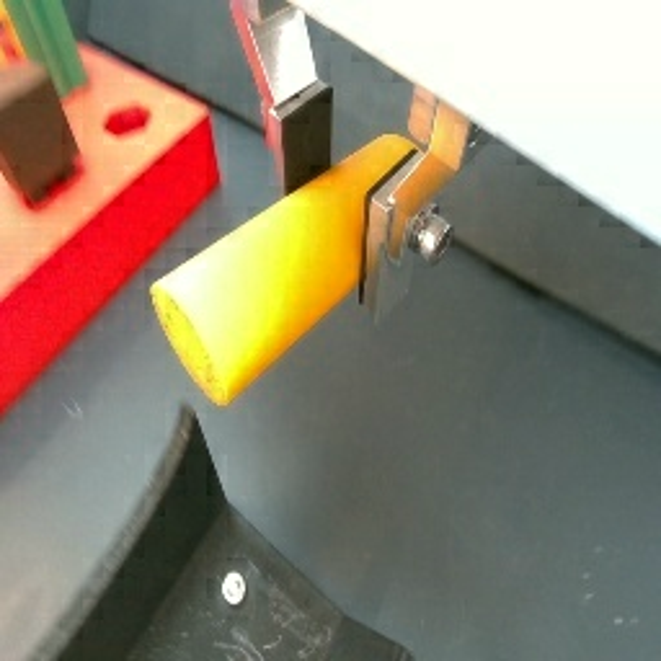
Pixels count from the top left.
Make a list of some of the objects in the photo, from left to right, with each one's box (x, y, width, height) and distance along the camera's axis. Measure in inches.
red block with holes: [0, 46, 219, 367]; 10.9 in
brown block: [0, 62, 77, 142]; 9.1 in
black plastic tray: [44, 408, 369, 253]; 7.4 in

